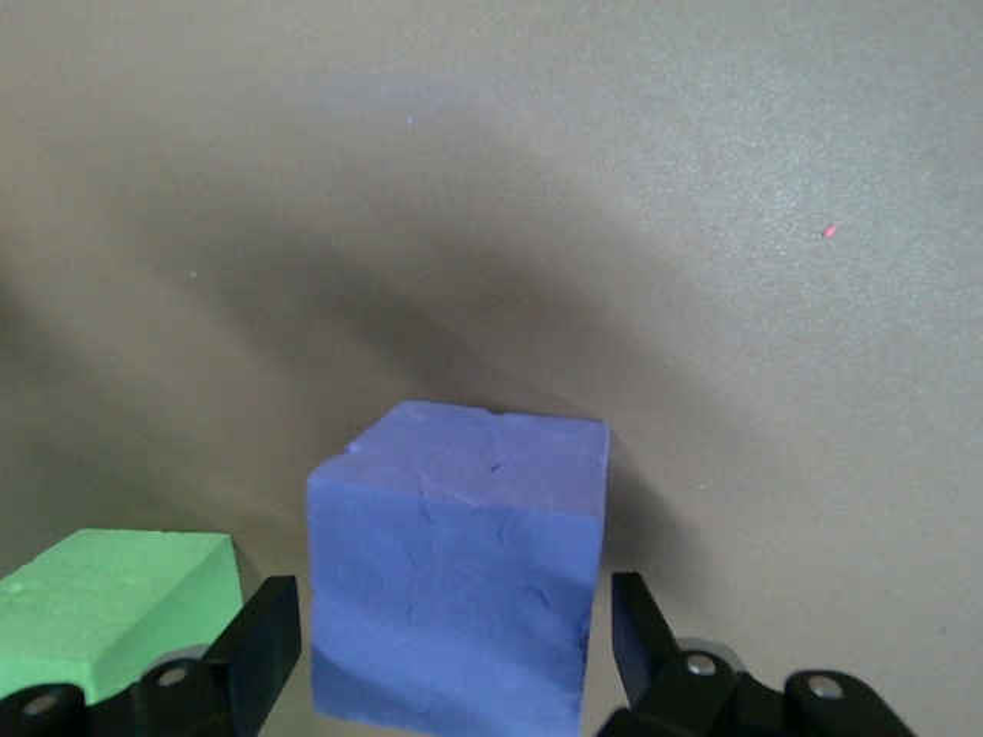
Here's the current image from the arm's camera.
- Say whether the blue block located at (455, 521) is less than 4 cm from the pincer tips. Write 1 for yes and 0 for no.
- 0
